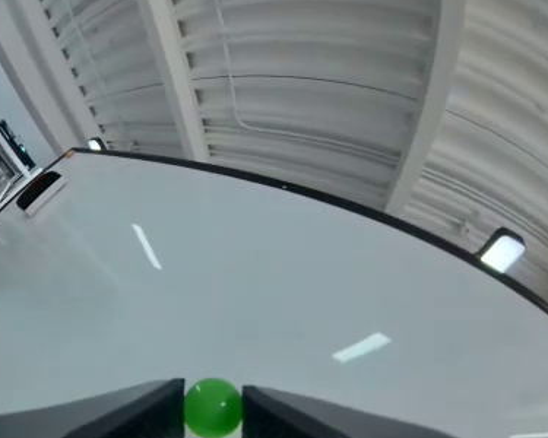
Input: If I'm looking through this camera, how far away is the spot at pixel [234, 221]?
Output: 27.8 cm
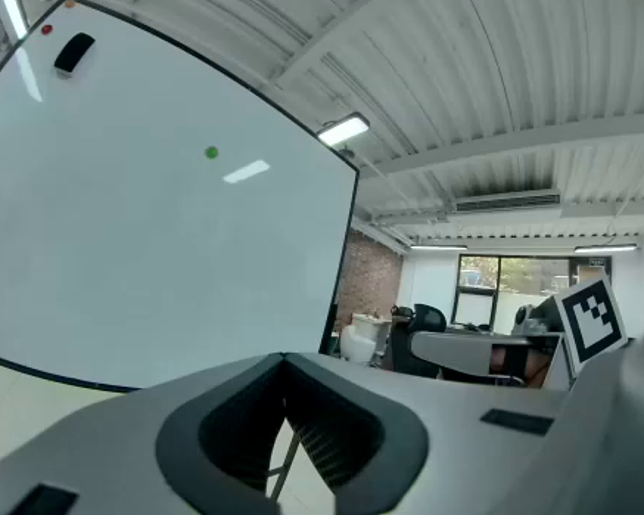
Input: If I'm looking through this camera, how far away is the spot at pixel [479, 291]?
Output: 461.6 cm
